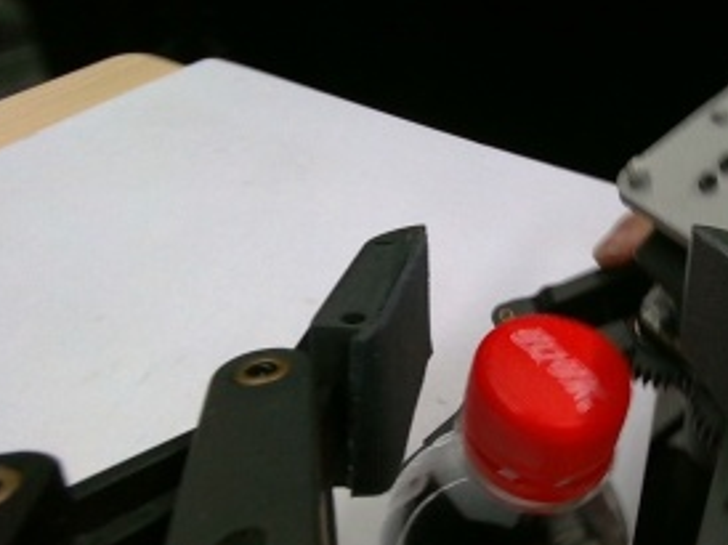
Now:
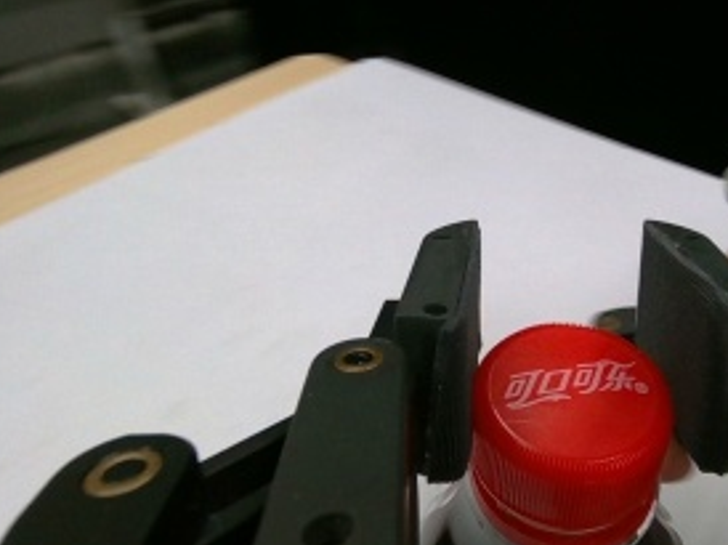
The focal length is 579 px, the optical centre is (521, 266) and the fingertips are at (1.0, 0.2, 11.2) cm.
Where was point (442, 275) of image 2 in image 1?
[371, 282]
